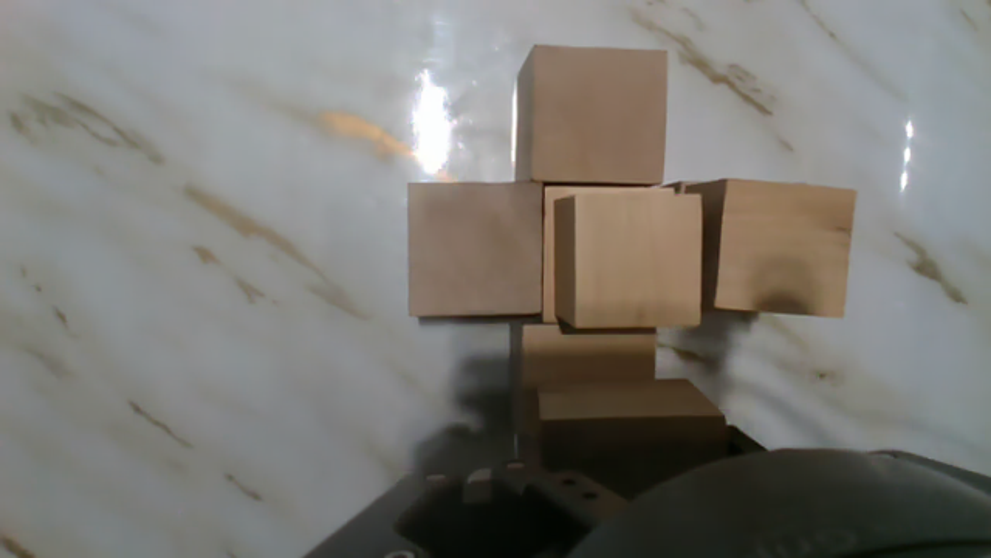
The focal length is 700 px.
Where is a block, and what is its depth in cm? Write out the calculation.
Pixel: (590, 90)
Edge pixels: (590, 181), (593, 48)
Span in the image = √((593 − 590)² + (181 − 48)²) = 133 px
True span ≈ 5.6 cm
Distance = focal length × true span ÷ span in the image = 700 × 5.6 ÷ 133 = 29.5 cm
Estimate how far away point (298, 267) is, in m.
0.354
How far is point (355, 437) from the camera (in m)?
0.361
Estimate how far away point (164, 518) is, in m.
0.355
